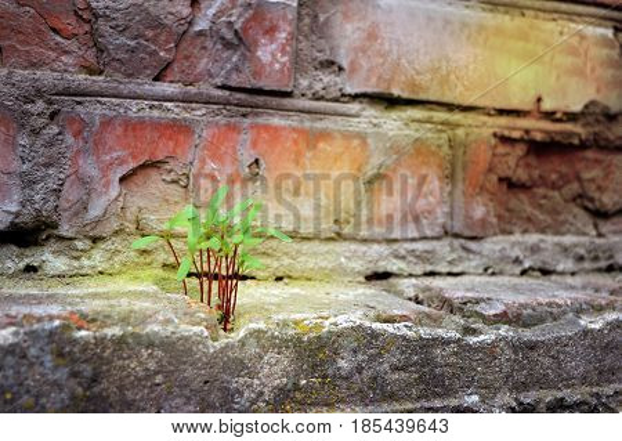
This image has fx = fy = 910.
How much farther into the scene does the surface at x=588, y=255 lie than the green plant near x=216, y=249? In inches, please.
Answer:
5.3 inches
Estimate depth: the surface at x=324, y=8. In inches, please.
Answer:
22.3 inches
I need to know which of the surface at x=65, y=69 and the surface at x=577, y=32 is farther from the camera.
Answer:
the surface at x=577, y=32
